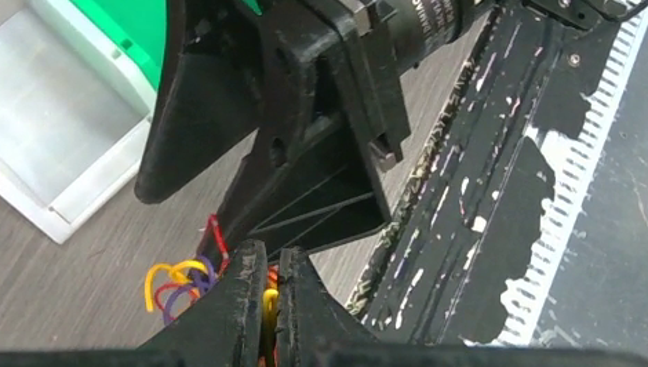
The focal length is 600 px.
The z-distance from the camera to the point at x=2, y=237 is 423 mm.
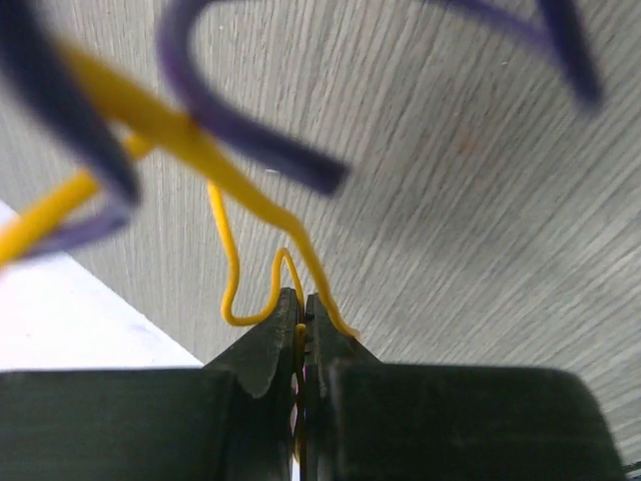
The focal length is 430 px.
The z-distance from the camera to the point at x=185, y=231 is 235 mm.
